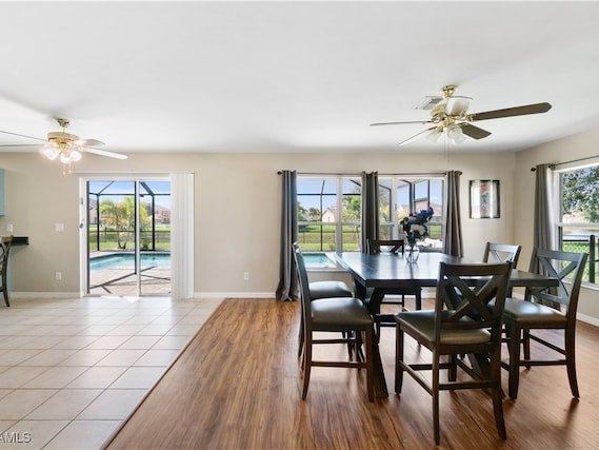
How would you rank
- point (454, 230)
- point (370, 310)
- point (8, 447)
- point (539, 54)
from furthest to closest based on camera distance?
point (454, 230), point (370, 310), point (539, 54), point (8, 447)

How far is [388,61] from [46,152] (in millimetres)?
3305

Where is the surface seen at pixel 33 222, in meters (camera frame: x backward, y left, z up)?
(-4.61, 4.14, 0.03)

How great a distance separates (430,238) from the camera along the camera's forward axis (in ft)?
16.0

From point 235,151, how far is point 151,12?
3010 millimetres

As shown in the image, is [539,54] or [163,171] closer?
[539,54]

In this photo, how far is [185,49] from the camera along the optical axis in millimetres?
1882

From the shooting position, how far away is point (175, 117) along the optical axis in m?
3.10

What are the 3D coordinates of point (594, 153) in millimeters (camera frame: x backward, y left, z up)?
(-3520, -3396, 826)

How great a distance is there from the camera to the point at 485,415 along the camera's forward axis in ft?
6.06

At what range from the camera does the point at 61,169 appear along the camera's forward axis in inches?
183

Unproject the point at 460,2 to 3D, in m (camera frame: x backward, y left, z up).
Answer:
(-1.52, -0.80, 1.11)

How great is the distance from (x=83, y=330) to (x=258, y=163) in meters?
3.07

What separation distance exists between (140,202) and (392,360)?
431 centimetres

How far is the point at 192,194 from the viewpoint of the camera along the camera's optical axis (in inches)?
182

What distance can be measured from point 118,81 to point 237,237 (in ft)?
9.03

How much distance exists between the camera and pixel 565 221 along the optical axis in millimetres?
3976

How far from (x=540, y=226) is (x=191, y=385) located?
14.8 ft

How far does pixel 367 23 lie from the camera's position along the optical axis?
65.3 inches

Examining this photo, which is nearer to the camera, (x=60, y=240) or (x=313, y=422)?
(x=313, y=422)

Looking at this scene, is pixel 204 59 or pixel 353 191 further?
pixel 353 191

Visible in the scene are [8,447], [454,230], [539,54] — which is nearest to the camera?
[8,447]

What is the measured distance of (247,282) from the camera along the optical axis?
4691mm
